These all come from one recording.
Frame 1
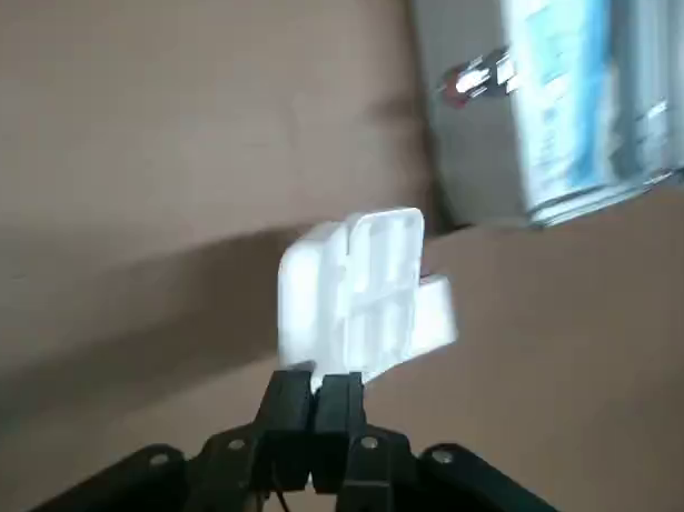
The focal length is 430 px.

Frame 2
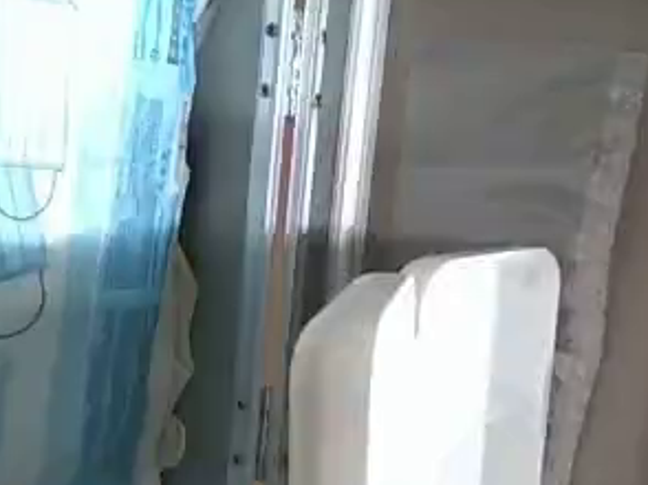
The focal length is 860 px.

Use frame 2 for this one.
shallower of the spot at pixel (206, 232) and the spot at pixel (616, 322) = The spot at pixel (616, 322).
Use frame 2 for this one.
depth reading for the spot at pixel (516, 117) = 11.6 inches.
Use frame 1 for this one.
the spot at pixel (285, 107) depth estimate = 14.3 inches.
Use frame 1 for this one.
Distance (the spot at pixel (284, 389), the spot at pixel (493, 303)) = 15.5 inches.
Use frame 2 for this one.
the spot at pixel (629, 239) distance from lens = 10.6 inches.
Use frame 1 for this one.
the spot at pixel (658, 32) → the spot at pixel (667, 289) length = 15.4 inches.
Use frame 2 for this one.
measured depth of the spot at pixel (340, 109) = 12.5 inches.
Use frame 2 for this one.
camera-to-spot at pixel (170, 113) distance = 11.5 inches.
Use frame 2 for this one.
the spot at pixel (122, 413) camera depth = 12.1 inches.
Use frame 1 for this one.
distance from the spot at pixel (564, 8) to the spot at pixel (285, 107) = 9.4 inches.
